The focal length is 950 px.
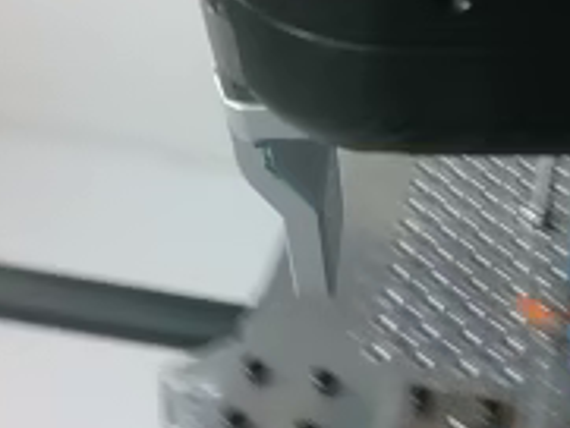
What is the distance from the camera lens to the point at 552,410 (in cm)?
40.0

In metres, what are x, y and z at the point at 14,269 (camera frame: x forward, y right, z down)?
(0.516, -0.136, 0.028)

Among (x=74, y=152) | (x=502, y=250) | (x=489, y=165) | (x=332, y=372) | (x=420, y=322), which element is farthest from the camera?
(x=74, y=152)

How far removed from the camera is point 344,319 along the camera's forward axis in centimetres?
44.7

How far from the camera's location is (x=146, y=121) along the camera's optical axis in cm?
174.8

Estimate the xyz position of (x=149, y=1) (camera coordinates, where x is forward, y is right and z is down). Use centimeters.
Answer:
(161.0, -21.6, -34.6)

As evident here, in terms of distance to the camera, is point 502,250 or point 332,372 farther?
point 502,250

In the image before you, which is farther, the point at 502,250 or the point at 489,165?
the point at 489,165

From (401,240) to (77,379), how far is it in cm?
96.6

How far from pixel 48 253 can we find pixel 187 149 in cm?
31.9

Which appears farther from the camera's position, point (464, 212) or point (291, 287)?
point (464, 212)

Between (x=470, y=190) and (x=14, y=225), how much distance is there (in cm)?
122.1

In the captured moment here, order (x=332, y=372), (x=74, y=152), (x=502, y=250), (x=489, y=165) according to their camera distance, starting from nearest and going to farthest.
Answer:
(x=332, y=372) < (x=502, y=250) < (x=489, y=165) < (x=74, y=152)

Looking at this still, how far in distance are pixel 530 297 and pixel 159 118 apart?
133.9cm

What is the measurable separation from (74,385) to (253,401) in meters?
1.012

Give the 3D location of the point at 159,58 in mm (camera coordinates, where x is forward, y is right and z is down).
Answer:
(1666, -209, -263)

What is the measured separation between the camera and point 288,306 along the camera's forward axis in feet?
1.487

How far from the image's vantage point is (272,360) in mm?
425

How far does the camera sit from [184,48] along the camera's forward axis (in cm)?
164.4

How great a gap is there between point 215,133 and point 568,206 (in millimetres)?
1244

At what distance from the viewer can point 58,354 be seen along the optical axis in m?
1.414

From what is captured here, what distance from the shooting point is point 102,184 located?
5.664 feet

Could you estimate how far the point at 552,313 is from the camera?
1.481 ft
